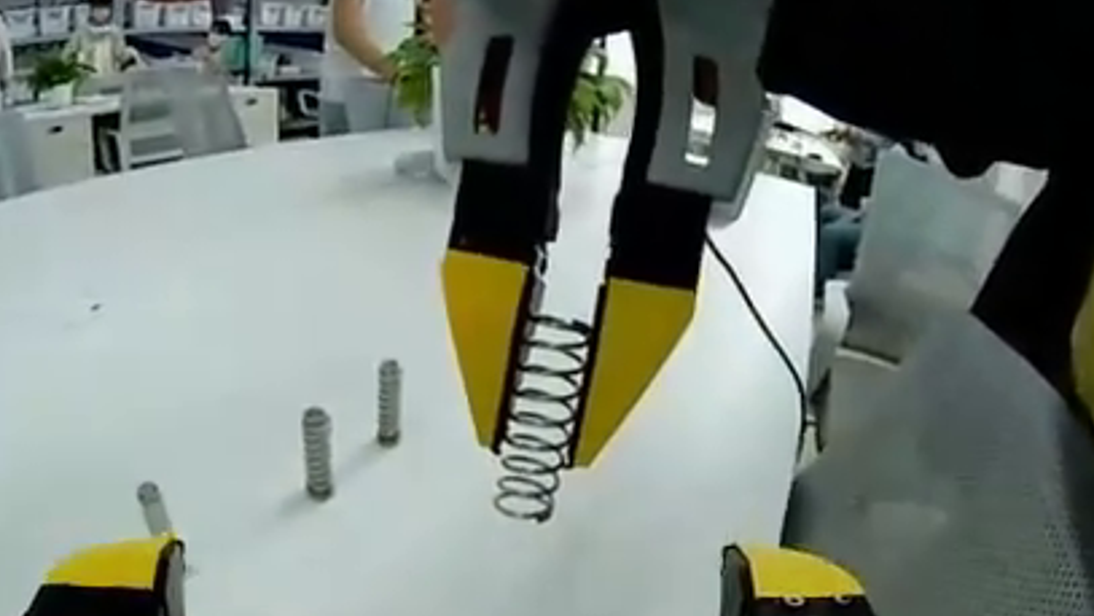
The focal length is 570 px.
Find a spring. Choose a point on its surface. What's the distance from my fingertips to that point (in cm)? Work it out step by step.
Where the fingertips would meet: at (482, 555), depth ~ 11.6 cm
Spring: at (536, 445), depth ~ 13.1 cm
Forward = object depth - fingertip depth = 13.1 - 11.6 = 1.5 cm
Right of the fingertips ~ 1.3 cm
Down from the fingertips ~ -2.2 cm
Straight-line distance = sqrt(forward**2 + right**2 + down**2) = sqrt(1.5**2 + 1.3**2 + (-2.2)**2) = 3.0 cm
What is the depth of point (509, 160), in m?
0.13
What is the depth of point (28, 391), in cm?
34.3
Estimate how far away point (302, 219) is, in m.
0.78
